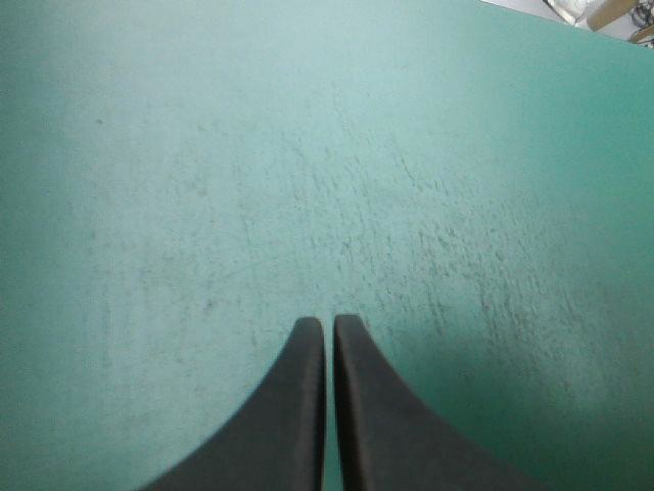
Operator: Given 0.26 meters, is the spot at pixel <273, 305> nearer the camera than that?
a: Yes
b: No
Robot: b
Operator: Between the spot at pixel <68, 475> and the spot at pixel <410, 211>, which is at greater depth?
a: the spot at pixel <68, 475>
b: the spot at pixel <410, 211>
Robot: b
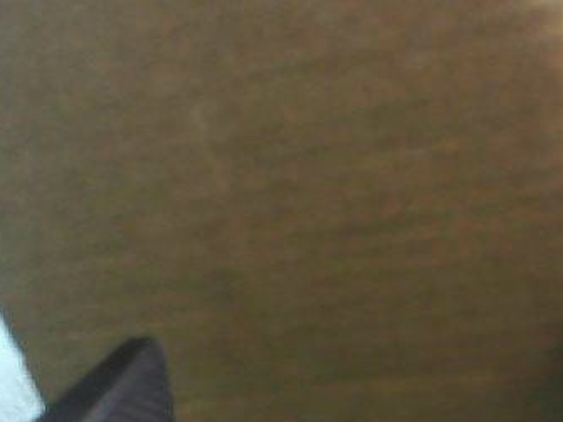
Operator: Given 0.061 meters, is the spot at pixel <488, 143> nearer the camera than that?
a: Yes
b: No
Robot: b
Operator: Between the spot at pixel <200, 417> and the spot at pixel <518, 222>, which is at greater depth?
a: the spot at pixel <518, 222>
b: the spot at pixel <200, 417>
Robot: b
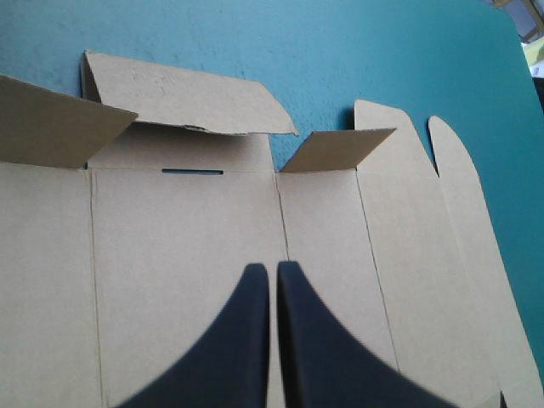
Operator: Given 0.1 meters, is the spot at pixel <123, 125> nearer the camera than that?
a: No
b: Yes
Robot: a
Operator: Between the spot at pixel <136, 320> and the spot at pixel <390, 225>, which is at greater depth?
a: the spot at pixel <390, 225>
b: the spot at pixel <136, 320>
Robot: a
